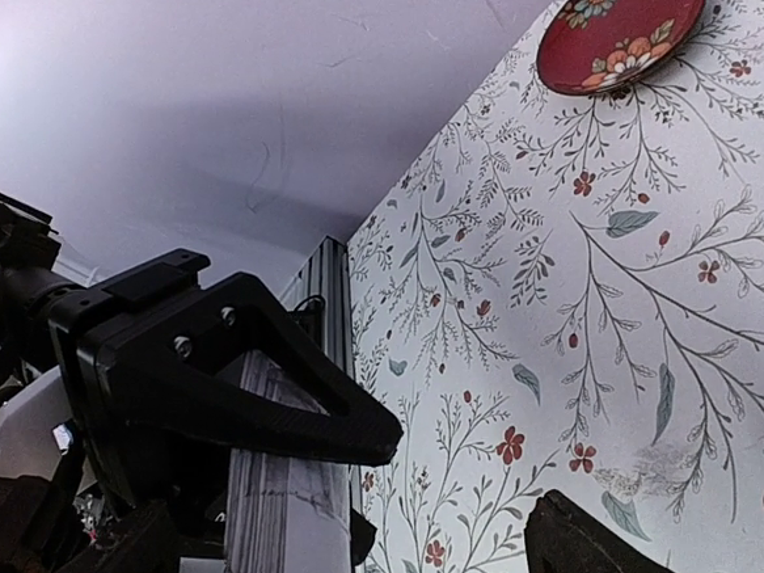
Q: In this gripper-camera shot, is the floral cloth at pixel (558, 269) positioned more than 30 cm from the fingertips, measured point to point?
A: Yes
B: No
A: B: No
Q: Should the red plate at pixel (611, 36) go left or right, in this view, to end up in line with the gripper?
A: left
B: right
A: A: left
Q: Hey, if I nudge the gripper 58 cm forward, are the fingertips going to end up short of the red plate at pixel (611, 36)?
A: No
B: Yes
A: A: No
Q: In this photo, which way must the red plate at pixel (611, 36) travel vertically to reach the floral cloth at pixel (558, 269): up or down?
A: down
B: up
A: A: down
